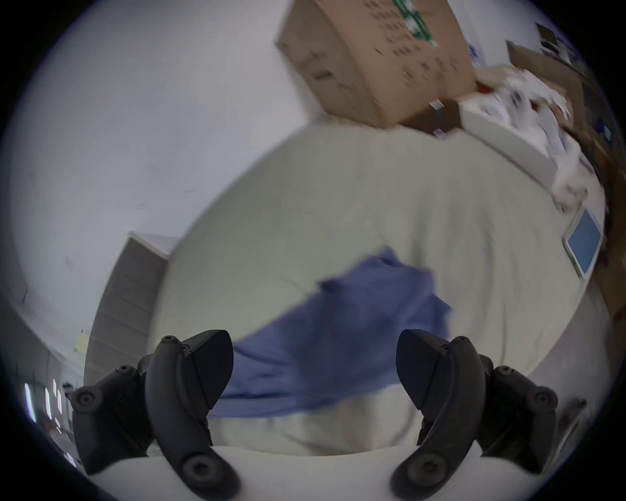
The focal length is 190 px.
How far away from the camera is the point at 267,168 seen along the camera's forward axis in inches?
31.85

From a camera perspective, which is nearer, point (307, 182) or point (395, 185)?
point (395, 185)

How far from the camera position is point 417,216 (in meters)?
0.28

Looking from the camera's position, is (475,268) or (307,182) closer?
(475,268)

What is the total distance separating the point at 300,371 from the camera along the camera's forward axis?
0.24 meters

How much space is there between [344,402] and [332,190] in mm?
428

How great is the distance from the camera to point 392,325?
8.38 inches

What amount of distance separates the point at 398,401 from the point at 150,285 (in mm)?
1392

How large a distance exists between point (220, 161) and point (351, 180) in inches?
33.49

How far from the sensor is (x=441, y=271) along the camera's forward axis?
0.715 ft

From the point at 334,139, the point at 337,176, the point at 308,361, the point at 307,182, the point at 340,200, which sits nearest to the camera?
the point at 308,361

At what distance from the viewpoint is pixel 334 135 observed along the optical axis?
2.019 feet

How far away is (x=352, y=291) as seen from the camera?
0.27 meters

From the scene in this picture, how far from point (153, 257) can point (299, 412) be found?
1430 millimetres

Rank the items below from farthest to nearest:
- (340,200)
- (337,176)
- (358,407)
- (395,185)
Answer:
(337,176), (340,200), (395,185), (358,407)

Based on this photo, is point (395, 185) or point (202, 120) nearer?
point (395, 185)

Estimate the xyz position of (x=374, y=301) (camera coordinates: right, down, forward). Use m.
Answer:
(0.086, 0.070, 0.244)

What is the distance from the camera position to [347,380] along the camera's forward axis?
205 mm

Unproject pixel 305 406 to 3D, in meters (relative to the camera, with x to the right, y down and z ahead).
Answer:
(-0.012, 0.232, 0.213)

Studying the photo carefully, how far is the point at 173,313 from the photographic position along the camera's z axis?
0.64 meters

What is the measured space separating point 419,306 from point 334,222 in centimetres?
23.2

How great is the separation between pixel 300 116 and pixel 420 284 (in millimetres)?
1022

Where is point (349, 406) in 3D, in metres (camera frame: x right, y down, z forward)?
(0.049, 0.210, 0.188)
